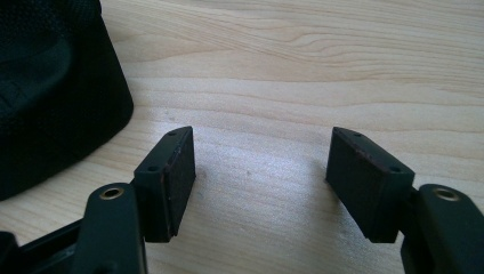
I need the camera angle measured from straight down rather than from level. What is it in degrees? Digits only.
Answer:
29
